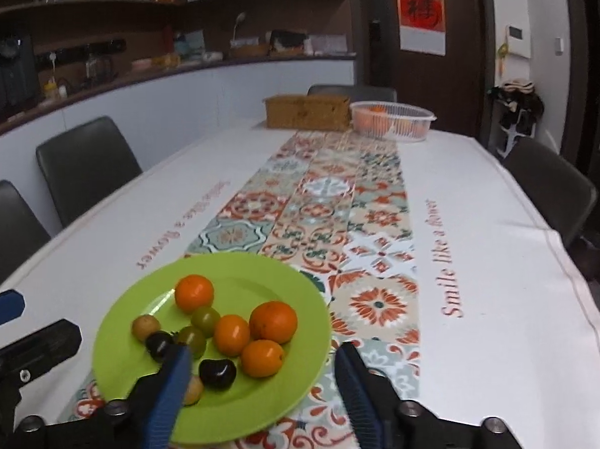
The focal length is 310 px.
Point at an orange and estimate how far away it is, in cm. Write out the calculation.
Pixel: (273, 320)
Edge pixels: (250, 317), (297, 325)
Apparent span = √((297 − 250)² + (325 − 317)²) = 48 px
Real span ≈ 3.9 cm
Distance from the camera = focal length × real span ÷ apparent span = 310 × 3.9 ÷ 48 = 25.2 cm
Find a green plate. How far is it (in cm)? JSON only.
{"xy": [245, 282], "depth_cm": 32.2}
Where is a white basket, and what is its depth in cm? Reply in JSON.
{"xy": [393, 121], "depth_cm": 70.3}
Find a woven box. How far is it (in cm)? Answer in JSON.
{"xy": [287, 112], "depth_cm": 85.4}
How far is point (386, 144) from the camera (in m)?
0.726
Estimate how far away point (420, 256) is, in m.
0.347
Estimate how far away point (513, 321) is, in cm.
24.5
